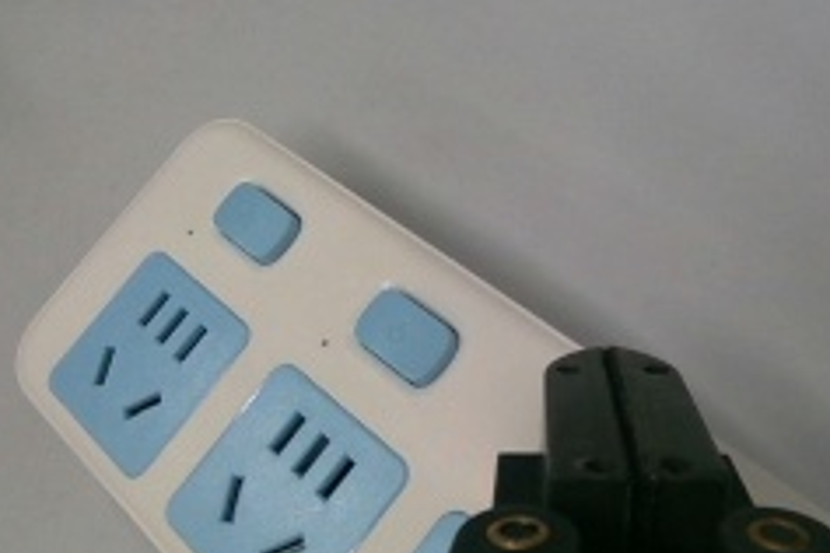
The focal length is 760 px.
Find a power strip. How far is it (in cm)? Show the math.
Pixel: (285, 372)
Edge pixels: (161, 552), (401, 229)
Size in the image = √((401 - 161)² + (552 - 229)²) = 402 px
True size ≈ 6.8 cm
Depth = focal length · true size / size in the image = 760 · 6.8 / 402 = 12.9 cm
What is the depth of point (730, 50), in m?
0.160
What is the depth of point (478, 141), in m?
0.172
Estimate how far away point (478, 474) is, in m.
0.115
